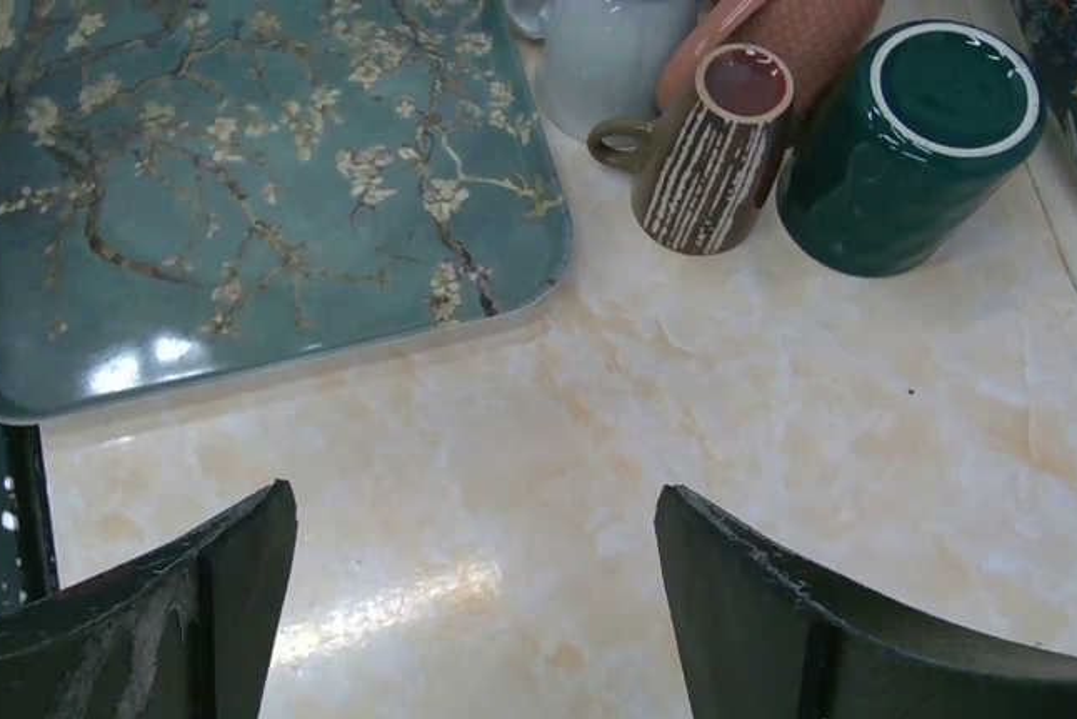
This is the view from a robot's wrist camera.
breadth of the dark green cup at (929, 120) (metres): 0.080
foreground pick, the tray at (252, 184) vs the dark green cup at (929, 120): dark green cup
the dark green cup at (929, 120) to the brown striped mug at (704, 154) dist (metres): 0.091
